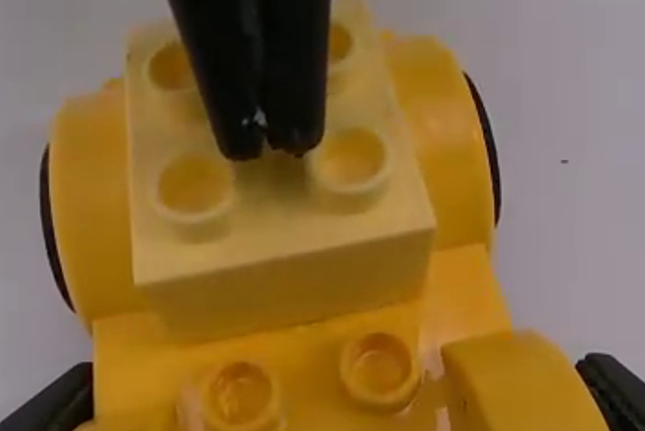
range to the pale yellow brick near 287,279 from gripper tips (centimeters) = 2.5
